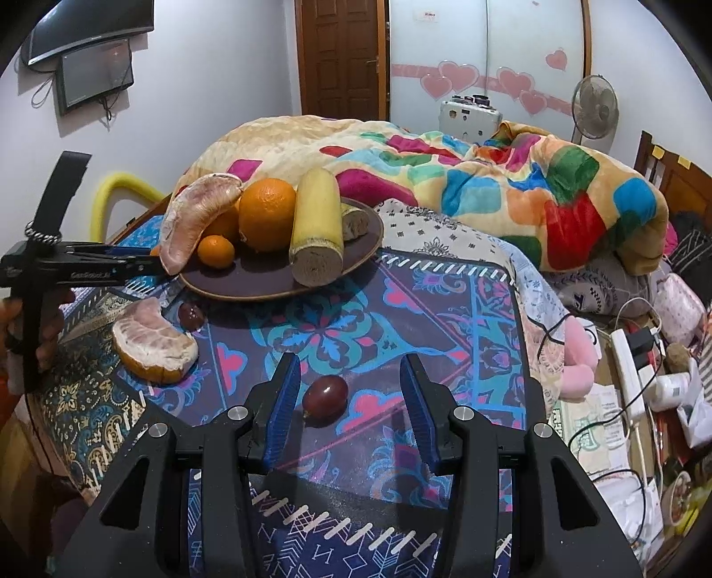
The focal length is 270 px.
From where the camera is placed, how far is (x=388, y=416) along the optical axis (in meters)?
0.133

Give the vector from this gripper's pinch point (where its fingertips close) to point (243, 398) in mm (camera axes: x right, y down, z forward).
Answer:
(-60, 22, 11)

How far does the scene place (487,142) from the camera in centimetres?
88.2

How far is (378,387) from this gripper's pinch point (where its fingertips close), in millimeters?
28

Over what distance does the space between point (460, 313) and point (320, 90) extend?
278.3cm

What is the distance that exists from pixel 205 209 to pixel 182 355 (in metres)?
0.126

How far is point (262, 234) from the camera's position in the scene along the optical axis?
8.20 inches

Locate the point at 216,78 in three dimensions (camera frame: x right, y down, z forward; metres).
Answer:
(-0.875, -1.440, 1.238)

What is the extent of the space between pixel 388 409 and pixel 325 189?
0.520 ft

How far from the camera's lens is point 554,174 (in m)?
0.455

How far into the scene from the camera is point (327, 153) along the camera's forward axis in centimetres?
56.7

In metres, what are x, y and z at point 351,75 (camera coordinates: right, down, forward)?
(0.035, -2.014, 1.933)

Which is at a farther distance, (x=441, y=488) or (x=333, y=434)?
(x=333, y=434)

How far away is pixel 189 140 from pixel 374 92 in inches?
65.83

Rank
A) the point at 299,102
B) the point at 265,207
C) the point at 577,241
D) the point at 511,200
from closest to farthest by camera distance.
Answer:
the point at 265,207 < the point at 577,241 < the point at 511,200 < the point at 299,102

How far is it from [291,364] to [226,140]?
80.4 cm

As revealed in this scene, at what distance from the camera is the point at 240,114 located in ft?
5.311

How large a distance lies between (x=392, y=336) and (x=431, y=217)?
175 mm

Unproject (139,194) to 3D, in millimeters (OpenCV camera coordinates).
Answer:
(-1060, -509, 1033)

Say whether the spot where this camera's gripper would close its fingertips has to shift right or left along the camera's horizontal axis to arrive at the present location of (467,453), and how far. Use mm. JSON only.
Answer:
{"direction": "right", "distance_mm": 29}

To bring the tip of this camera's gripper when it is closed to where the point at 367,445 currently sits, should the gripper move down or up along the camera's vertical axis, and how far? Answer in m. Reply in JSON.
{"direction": "down", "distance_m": 0.038}

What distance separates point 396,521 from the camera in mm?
90

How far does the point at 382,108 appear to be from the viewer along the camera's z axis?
1.624m

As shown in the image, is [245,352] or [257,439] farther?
[245,352]

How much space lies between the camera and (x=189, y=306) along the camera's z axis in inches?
7.26

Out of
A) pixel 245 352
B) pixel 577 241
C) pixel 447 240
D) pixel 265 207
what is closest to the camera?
pixel 245 352
